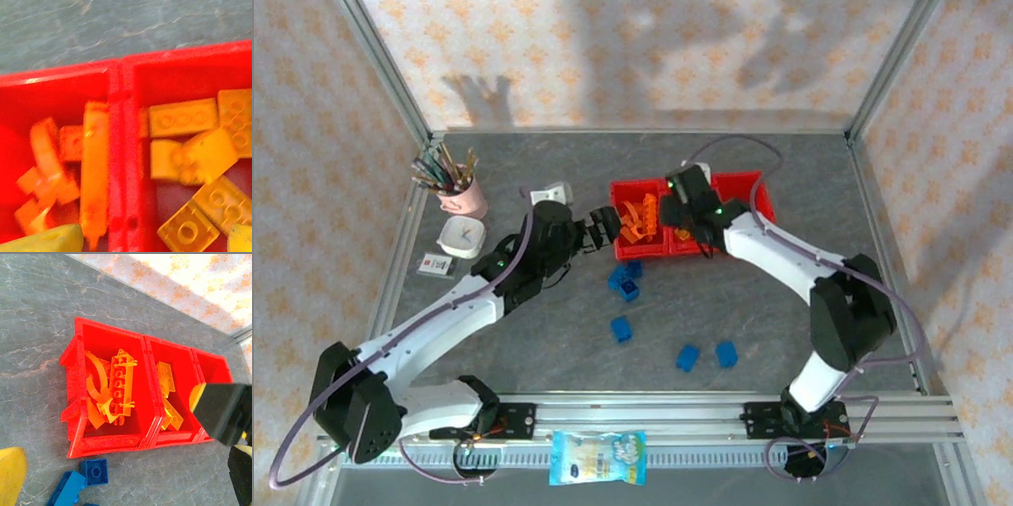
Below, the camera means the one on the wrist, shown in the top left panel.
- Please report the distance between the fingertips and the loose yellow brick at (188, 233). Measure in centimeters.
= 9.4
